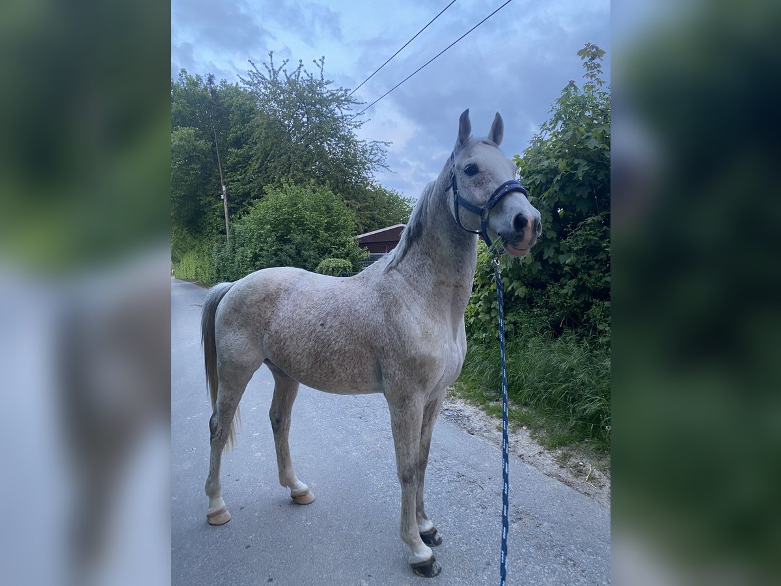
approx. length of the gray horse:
2.4 meters.
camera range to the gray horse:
2.2 meters.
